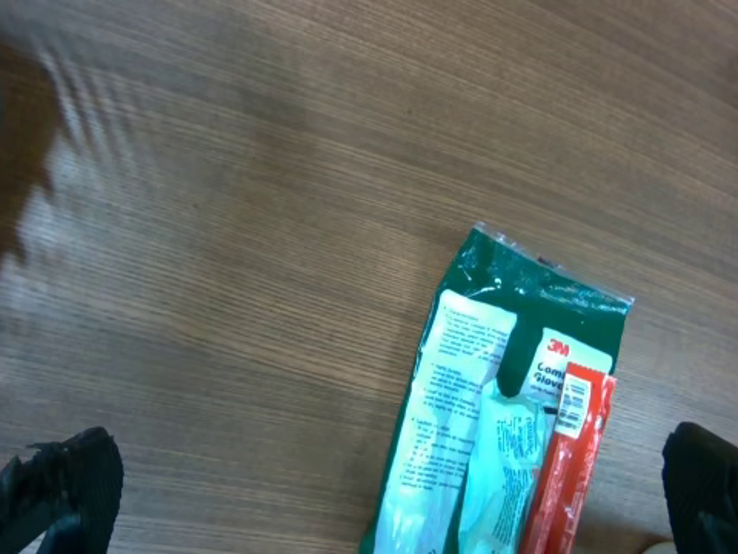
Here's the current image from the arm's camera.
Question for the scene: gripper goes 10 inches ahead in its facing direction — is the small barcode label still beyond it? No
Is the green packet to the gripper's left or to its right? Right
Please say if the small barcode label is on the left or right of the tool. Right
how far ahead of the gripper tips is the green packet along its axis 7.8 inches
